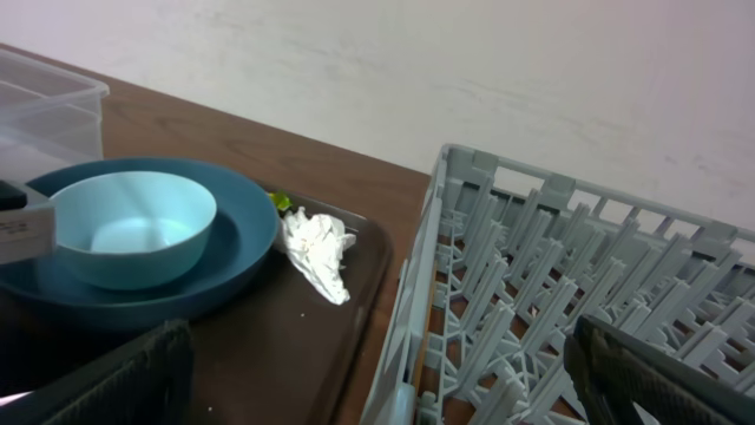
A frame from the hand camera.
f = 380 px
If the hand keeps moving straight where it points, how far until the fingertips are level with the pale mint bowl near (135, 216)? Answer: 23.9 centimeters
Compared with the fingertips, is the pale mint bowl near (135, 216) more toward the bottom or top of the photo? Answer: Top
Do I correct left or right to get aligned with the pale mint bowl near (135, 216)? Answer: Left
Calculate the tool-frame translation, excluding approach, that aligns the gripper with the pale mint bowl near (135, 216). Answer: Left by 21.9 centimeters and down by 7.8 centimeters
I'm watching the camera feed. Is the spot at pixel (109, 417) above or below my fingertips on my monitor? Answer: Below
